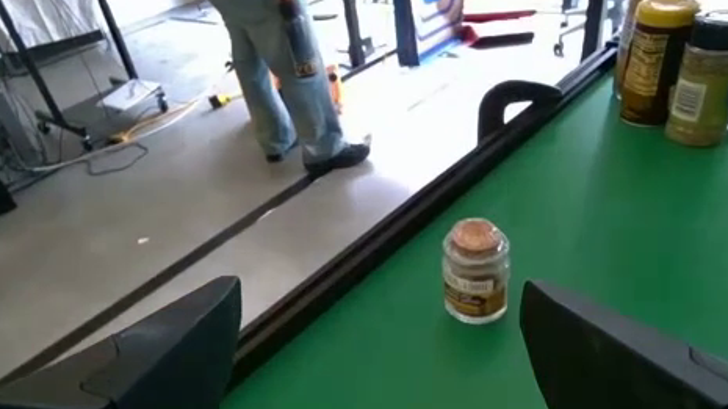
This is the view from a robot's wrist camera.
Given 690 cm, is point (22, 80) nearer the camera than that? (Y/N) Y
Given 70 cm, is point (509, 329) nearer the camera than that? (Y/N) Y
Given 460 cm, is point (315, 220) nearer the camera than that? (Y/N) Y
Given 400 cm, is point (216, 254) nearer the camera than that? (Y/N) Y
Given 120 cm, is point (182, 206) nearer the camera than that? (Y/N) N
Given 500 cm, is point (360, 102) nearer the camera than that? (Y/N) Y
